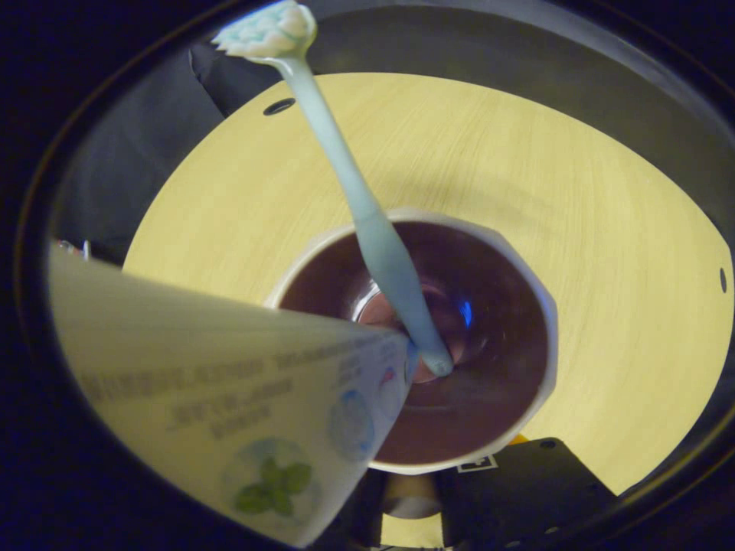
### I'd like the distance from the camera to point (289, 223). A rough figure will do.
20 cm

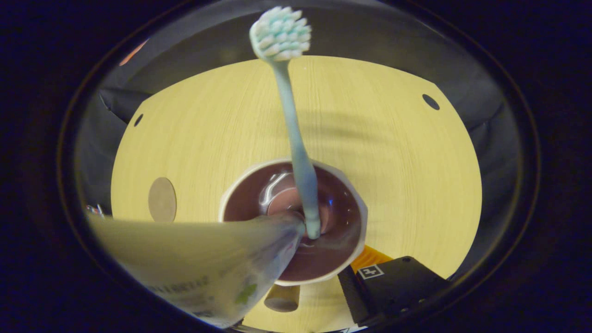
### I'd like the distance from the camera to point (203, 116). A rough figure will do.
19 cm

